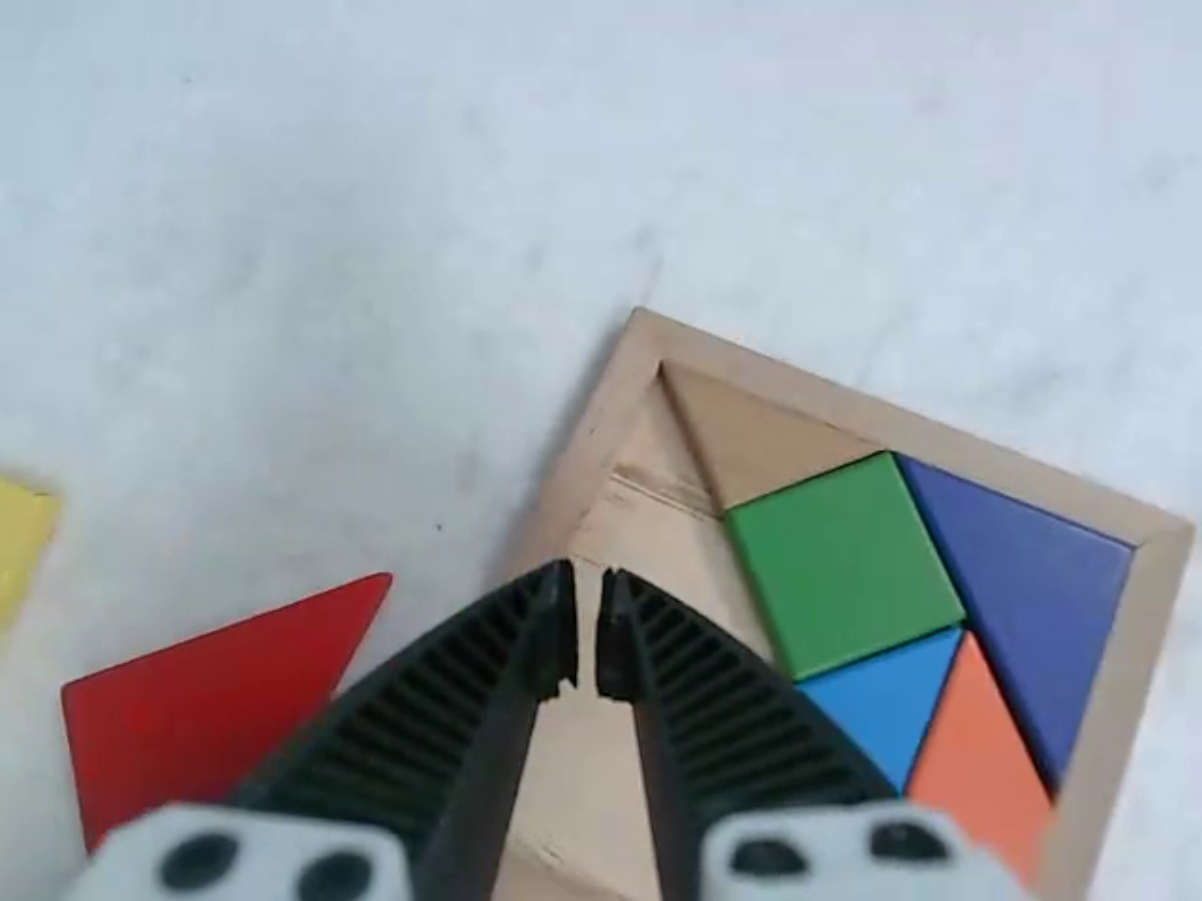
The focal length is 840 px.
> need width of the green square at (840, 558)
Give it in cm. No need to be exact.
3cm
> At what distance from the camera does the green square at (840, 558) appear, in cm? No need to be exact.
16cm
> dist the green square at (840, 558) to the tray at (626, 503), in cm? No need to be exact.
4cm
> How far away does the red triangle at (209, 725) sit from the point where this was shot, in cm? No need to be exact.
16cm
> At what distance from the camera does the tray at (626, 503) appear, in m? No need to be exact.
0.17m
